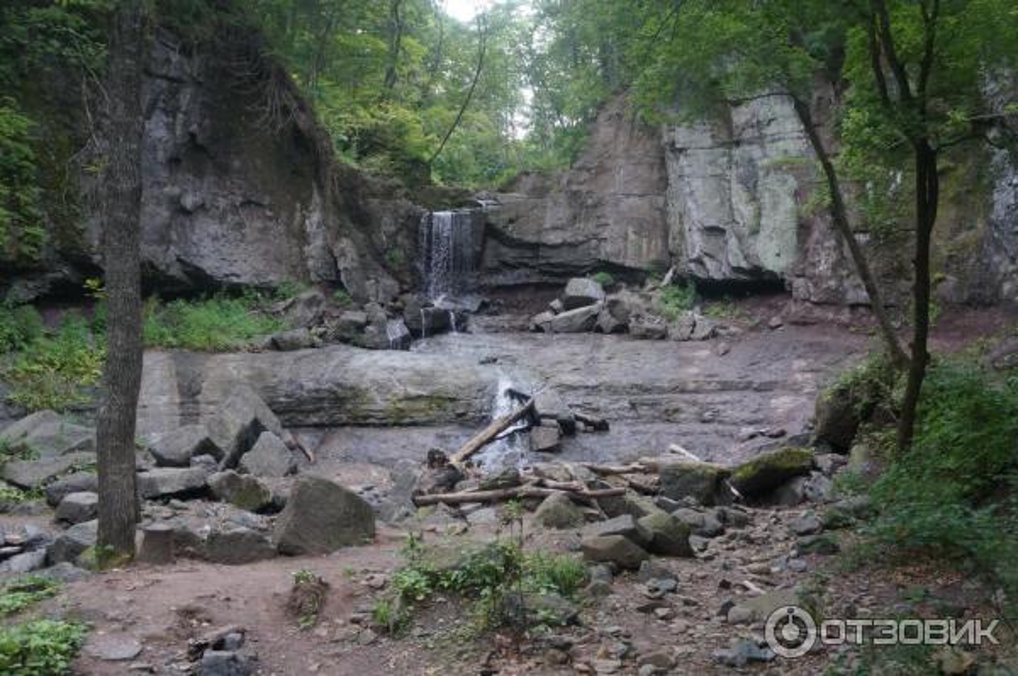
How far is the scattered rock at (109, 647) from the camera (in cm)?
506.6
